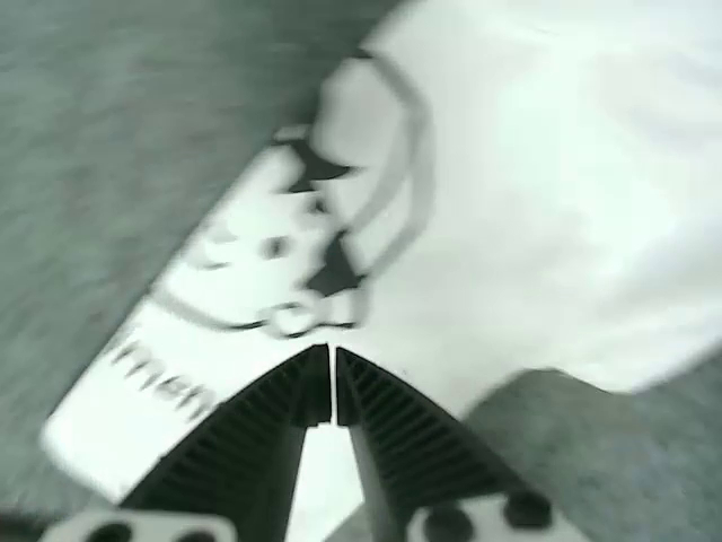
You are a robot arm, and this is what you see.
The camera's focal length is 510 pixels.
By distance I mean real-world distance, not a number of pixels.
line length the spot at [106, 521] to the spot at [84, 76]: 0.217 m
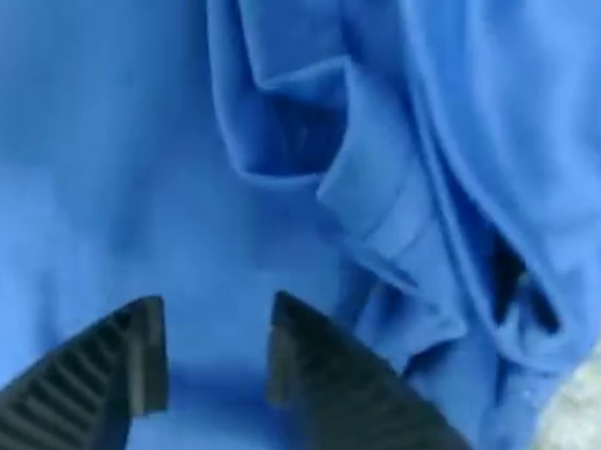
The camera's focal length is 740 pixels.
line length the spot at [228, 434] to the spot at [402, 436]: 0.059 m
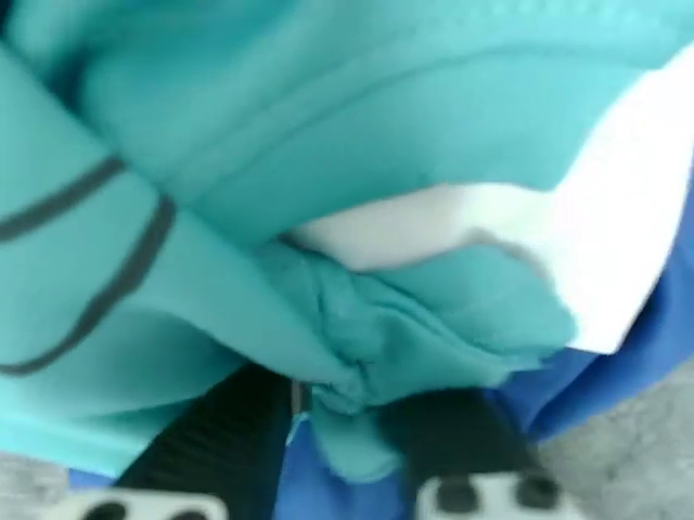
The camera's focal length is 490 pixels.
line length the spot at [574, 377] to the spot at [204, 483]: 0.094 m
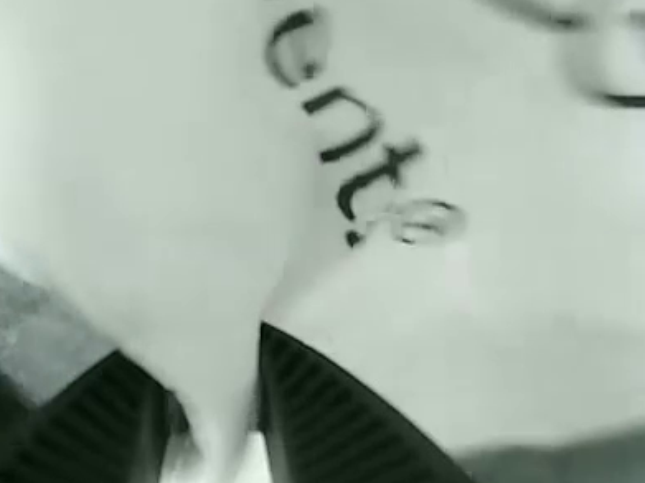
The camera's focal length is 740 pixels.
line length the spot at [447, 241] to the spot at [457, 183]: 0.013 m
